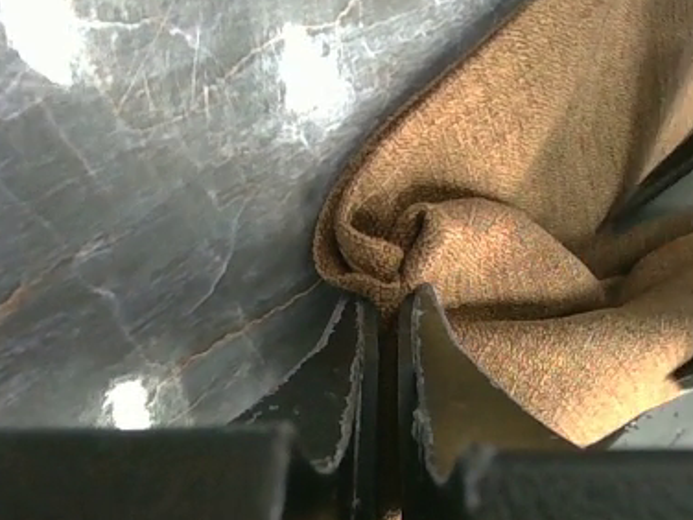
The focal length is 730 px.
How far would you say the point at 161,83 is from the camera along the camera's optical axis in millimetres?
102

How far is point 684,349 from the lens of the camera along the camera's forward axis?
0.195m

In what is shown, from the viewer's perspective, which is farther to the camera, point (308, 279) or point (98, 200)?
point (308, 279)

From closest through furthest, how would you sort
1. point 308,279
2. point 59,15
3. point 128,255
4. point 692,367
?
point 59,15, point 128,255, point 308,279, point 692,367

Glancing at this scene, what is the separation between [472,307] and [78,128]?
9.4cm

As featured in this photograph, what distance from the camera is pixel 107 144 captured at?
0.333ft

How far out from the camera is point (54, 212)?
10.1 centimetres

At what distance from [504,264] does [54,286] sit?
0.316 ft

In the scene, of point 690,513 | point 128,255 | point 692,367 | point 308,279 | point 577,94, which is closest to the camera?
point 690,513

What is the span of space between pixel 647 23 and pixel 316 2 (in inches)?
4.31

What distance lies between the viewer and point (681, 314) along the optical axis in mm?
199

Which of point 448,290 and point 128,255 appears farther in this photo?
point 448,290

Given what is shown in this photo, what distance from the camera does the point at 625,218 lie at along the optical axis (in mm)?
211

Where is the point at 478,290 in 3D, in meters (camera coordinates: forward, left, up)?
(0.160, -0.029, -0.007)

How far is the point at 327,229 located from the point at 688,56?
132 millimetres

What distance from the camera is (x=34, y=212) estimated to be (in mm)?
99

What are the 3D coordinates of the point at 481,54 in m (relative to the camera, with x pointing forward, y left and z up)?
(0.142, -0.027, 0.042)

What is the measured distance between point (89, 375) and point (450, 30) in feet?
0.293

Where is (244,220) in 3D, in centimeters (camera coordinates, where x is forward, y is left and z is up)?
(12.5, 1.7, 0.7)

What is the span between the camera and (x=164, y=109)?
105 millimetres

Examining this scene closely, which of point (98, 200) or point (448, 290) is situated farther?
point (448, 290)

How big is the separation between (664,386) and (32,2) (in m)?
0.176

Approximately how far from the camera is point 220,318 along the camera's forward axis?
0.132m
